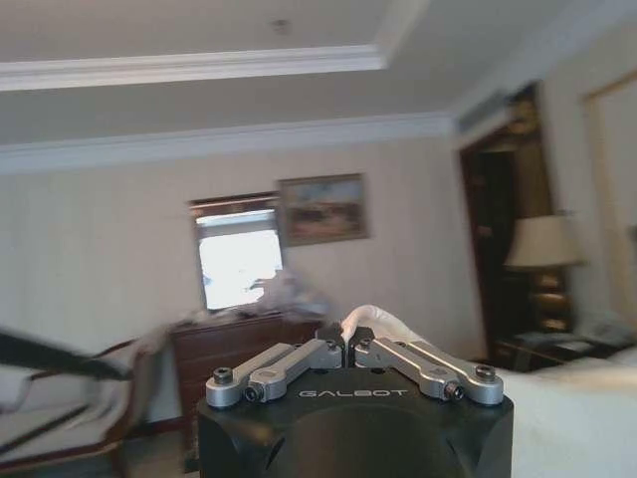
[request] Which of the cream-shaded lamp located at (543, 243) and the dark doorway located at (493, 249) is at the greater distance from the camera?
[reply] the dark doorway
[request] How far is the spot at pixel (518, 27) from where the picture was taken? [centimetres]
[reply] around 243 cm
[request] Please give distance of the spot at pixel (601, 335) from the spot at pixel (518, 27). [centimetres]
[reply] around 189 cm
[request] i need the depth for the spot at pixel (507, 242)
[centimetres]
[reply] around 362 cm
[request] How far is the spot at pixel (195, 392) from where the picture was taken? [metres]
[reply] around 2.83 m
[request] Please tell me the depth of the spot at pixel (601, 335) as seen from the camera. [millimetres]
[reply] around 2095 mm
